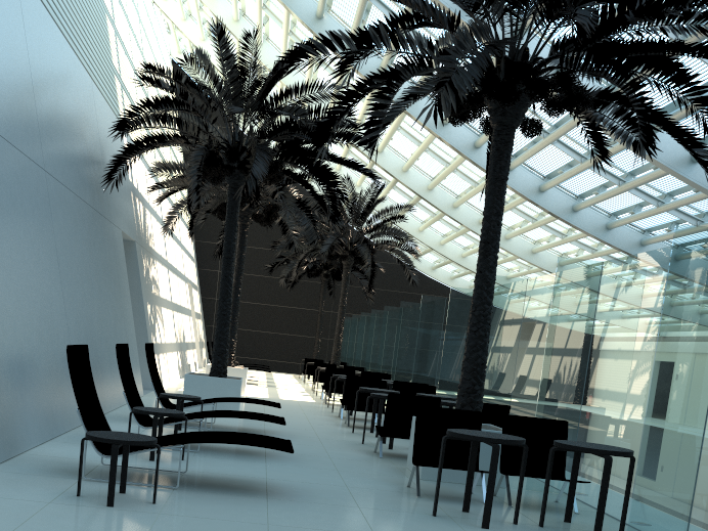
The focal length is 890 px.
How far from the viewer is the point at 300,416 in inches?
664

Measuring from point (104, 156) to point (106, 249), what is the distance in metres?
2.22

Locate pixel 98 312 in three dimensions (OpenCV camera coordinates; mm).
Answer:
(-4007, 712, 13975)

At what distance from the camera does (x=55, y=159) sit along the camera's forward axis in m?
12.5

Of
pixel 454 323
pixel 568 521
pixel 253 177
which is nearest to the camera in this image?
pixel 568 521

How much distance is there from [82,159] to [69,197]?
177cm

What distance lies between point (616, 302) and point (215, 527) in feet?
17.7

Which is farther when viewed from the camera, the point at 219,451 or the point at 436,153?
the point at 436,153

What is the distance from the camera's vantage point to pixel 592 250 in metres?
26.2

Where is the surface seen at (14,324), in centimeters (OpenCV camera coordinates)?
(-347, 58, 903)

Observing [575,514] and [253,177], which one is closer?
[575,514]

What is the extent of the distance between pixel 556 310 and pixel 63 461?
18.3 feet

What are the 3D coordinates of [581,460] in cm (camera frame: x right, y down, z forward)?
(255, 216, 990)

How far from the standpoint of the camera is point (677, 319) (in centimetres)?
744

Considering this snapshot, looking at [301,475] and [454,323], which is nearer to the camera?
[301,475]

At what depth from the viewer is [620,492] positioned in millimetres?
8739

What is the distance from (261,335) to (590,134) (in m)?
29.4

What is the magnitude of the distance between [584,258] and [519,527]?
20136 millimetres

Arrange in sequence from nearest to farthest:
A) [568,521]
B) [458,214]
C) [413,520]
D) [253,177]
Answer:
[413,520]
[568,521]
[253,177]
[458,214]

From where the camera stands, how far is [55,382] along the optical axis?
10.4 meters

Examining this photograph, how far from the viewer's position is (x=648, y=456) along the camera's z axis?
289 inches

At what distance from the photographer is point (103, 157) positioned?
667 inches

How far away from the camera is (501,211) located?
10.8m
